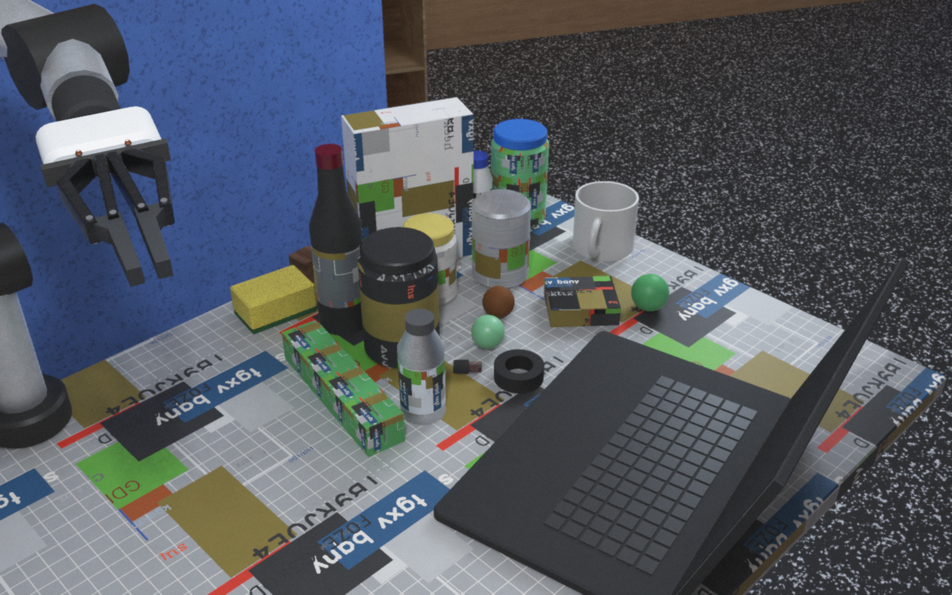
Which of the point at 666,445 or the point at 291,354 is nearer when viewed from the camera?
the point at 666,445

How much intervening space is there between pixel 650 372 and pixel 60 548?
2.067 feet

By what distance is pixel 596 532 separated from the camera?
92.0cm

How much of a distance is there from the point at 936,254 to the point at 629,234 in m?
1.922

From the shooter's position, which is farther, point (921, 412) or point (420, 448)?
point (921, 412)

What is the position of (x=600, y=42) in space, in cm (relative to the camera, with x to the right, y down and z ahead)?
(54.3, -111.1, 433.1)

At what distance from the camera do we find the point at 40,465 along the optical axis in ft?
3.315

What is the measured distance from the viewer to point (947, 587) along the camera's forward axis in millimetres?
1887

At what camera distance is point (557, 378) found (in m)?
1.108

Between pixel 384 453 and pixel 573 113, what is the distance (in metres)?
2.851

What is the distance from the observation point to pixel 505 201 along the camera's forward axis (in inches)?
48.87

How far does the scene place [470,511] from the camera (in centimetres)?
94.2

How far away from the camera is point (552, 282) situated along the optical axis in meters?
1.242

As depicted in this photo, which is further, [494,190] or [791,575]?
[791,575]

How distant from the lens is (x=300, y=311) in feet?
4.002

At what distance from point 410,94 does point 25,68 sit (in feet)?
7.599

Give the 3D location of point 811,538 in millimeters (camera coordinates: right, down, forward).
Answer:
(672, 483, 1987)
